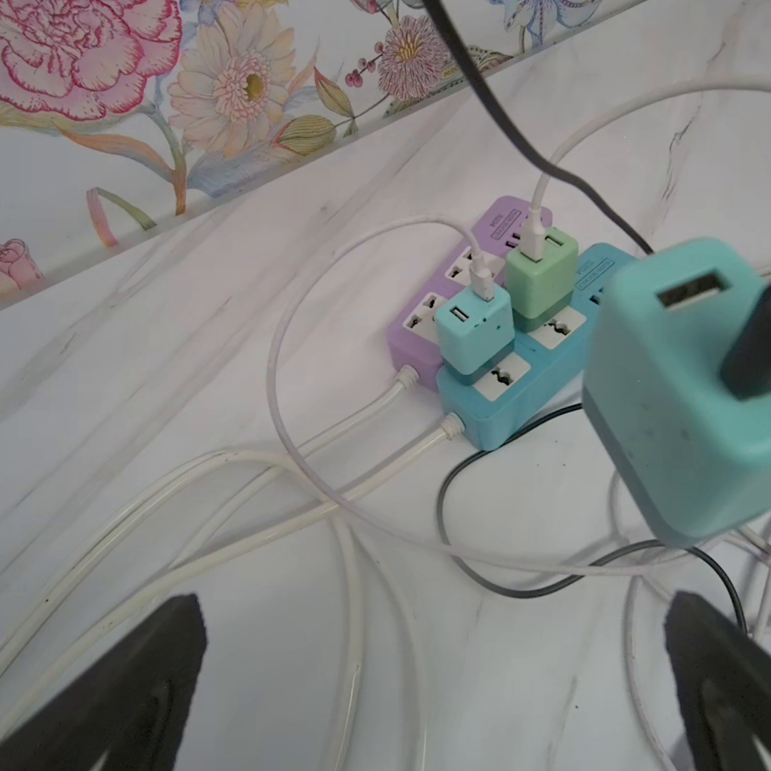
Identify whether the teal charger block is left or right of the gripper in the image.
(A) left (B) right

B

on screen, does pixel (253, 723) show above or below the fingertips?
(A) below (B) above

A

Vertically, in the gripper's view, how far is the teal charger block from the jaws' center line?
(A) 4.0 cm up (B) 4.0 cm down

A

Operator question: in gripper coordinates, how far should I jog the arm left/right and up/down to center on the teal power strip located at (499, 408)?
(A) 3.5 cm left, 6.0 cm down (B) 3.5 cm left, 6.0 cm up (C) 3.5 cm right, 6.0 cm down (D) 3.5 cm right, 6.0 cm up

C

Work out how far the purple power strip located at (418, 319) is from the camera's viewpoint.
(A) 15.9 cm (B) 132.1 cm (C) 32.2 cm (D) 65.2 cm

C

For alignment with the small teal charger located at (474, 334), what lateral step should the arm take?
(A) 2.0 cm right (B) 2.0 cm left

A

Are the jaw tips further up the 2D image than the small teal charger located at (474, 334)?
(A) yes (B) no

B

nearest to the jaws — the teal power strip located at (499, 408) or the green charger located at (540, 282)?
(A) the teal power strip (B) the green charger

A

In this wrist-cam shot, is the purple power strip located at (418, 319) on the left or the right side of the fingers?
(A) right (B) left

B

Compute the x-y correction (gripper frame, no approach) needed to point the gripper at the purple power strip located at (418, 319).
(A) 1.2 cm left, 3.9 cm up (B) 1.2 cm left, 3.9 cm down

B

